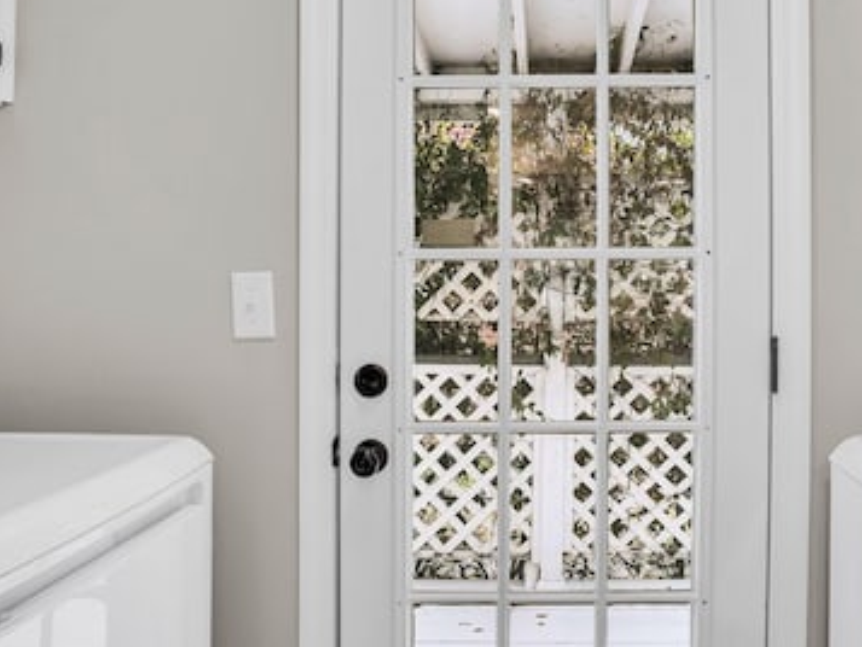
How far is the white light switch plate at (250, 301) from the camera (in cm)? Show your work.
Edge pixels: (251, 271), (254, 341)
Physical span: about 13.1 cm
Apparent span = sqrt((254 - 251)^2 + (341 - 271)^2) = 70 px
Focal length: about 820 px
Depth = focal length * physical span / apparent span = 820 * 13.1 / 70 = 153.5 cm
